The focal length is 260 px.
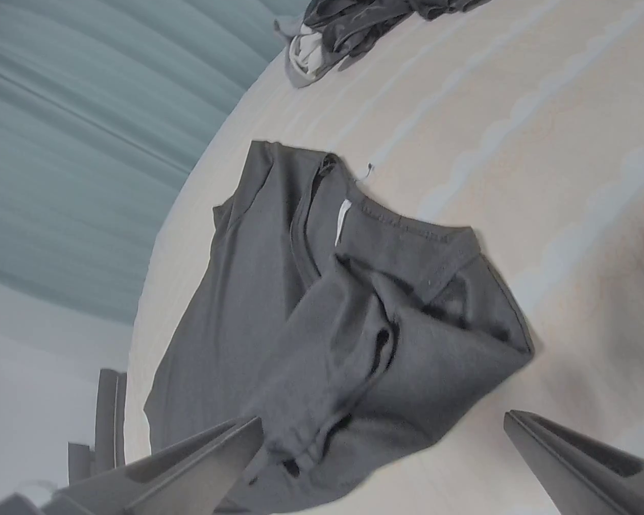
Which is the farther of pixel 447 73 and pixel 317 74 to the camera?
pixel 317 74

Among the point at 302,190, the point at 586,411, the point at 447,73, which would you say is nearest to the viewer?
the point at 586,411

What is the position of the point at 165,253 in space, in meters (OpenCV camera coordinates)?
(-0.576, -0.023, 0.927)

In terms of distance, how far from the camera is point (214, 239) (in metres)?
0.401

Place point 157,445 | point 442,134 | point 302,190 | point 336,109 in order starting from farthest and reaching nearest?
point 157,445 > point 336,109 > point 302,190 > point 442,134

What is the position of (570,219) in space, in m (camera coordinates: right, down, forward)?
(0.108, -0.020, 0.085)

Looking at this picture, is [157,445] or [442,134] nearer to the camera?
[442,134]

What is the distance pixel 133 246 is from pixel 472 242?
2218 mm

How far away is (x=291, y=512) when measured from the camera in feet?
0.446

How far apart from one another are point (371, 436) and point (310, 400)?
0.046 m

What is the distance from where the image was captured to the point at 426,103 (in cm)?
19.0

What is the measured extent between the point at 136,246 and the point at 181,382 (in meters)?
1.860

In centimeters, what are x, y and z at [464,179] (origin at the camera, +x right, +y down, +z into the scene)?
(8.1, -4.7, 13.8)

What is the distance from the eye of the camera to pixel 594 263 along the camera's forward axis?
0.237ft

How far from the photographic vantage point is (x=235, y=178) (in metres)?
0.501

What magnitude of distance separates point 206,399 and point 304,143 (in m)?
0.326

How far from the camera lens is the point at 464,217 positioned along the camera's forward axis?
0.129m

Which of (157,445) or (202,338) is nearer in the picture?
(202,338)

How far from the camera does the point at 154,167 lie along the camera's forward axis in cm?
148.3

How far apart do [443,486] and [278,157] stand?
0.333m

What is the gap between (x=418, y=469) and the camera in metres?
0.094

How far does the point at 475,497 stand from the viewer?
7.1 centimetres

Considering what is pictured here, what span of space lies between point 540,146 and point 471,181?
4.4 cm
